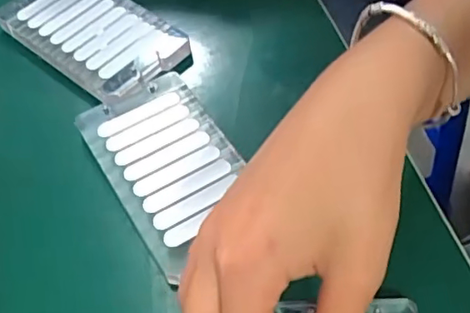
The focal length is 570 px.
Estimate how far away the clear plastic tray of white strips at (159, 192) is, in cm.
31.8
